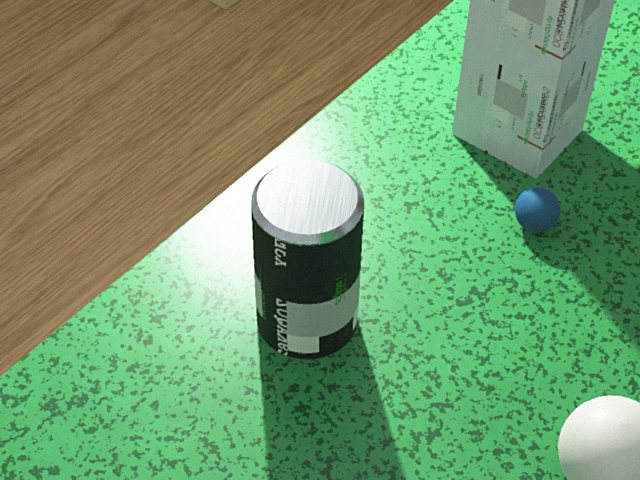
Find the depth of the spot at (592, 405). A rough figure will do. -> About 676 mm
The can at (307, 257) and the ball at (537, 209): distance? A rough figure will do. -> About 205 mm
What's the camera depth reading for the ball at (537, 209)? A rough figure will do. -> About 808 mm
Let me know the depth of the can at (307, 257). A rough figure will do. -> About 676 mm
How far away from the viewer does the spot at (547, 101) sit? A rough figure will do. -> About 808 mm
